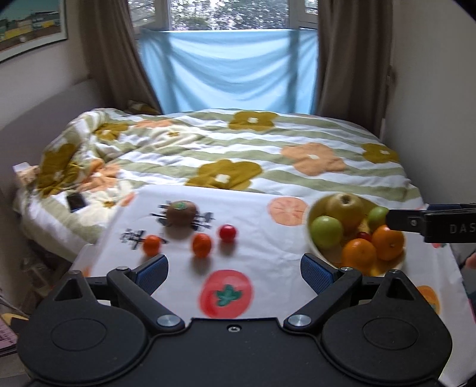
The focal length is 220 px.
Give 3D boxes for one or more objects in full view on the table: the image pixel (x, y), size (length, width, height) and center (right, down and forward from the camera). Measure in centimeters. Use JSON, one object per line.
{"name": "orange cherry tomato", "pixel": [151, 243], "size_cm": [2.8, 2.8, 3.1], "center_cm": [-14.1, 9.0, 34.7]}

